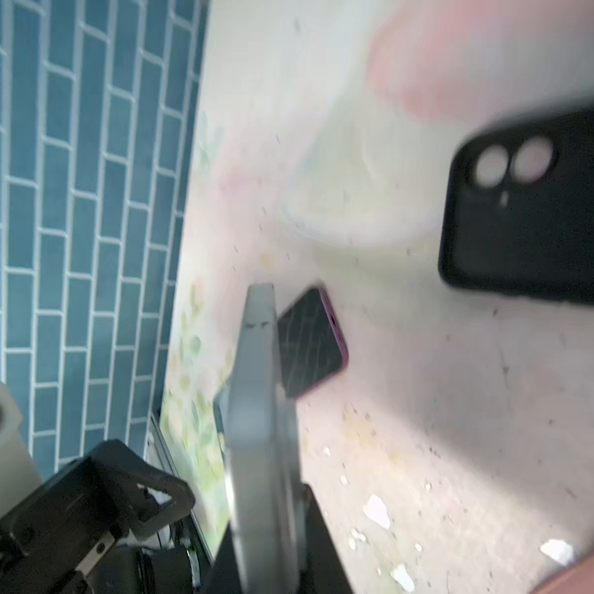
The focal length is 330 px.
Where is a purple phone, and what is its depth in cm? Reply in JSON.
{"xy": [315, 355], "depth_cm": 26.9}
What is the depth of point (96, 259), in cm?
57.6
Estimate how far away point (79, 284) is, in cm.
57.3
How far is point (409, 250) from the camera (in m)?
0.211
